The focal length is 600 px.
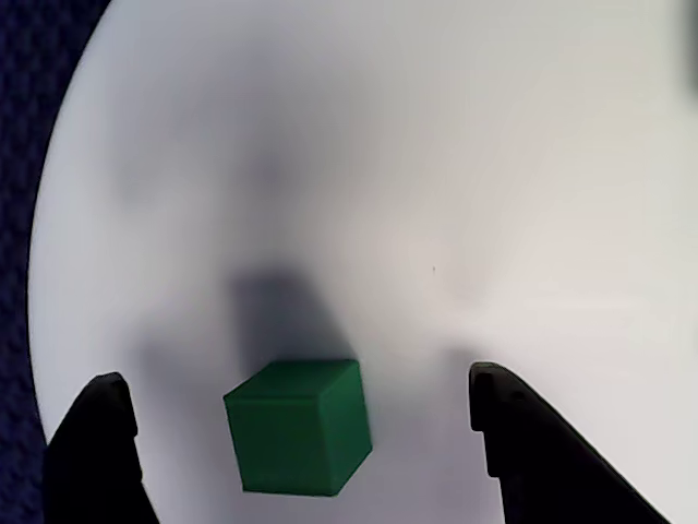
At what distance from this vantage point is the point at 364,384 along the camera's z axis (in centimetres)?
12.4

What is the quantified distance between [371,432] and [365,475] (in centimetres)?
1.2

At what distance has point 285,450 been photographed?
0.359 feet

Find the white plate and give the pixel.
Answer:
(383, 165)

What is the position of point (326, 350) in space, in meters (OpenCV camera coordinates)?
(-0.014, 0.019, 0.125)

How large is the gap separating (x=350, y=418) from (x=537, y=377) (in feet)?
0.126

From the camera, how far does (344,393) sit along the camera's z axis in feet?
0.380

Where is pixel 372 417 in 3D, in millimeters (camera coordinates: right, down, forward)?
(-4, 34, 125)

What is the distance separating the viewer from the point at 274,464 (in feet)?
0.362

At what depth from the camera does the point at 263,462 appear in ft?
0.364

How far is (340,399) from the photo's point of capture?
11.4 centimetres

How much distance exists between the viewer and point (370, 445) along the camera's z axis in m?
0.126

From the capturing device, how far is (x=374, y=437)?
12.6 centimetres
